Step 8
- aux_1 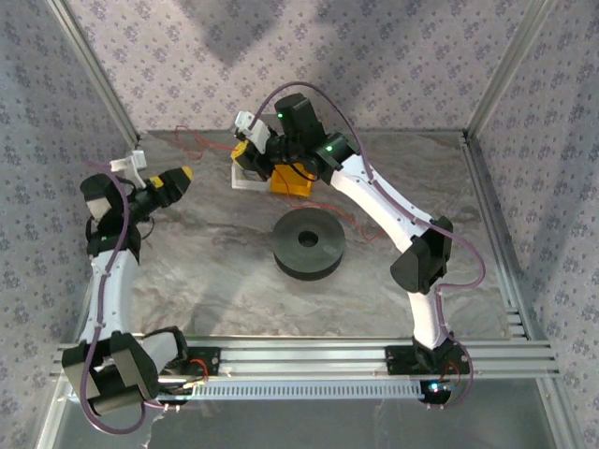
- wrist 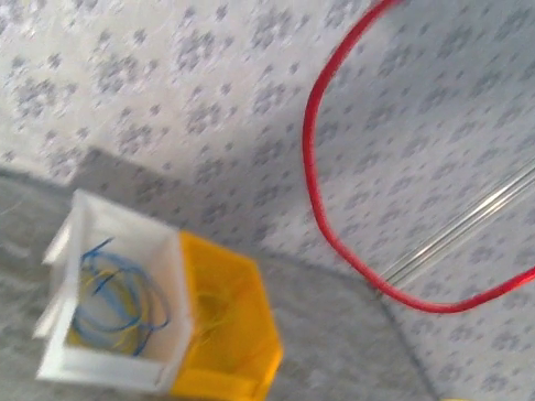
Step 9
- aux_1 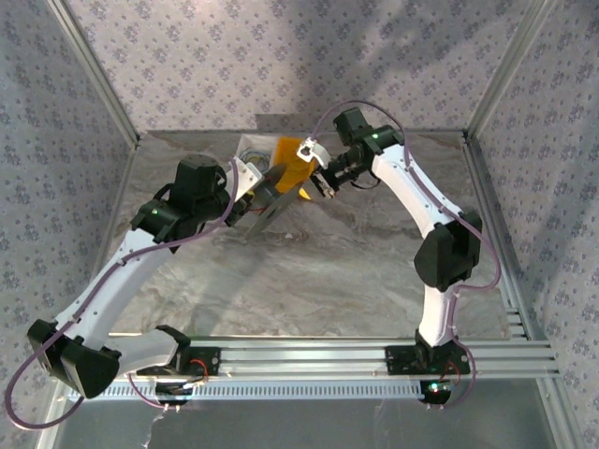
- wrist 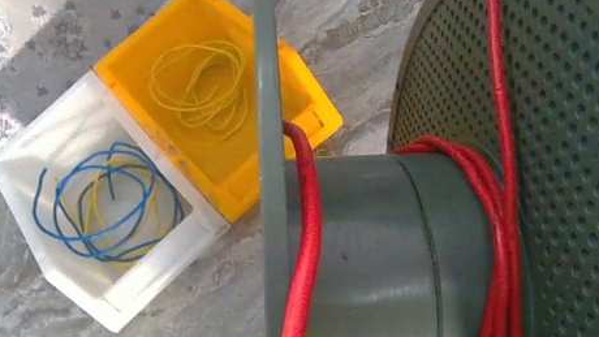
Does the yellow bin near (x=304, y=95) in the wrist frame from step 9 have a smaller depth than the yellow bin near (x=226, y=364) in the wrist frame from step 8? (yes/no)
yes
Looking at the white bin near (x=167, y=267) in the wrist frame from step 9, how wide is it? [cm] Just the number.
12
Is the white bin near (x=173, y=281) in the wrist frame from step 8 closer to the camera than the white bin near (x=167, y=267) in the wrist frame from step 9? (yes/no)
no
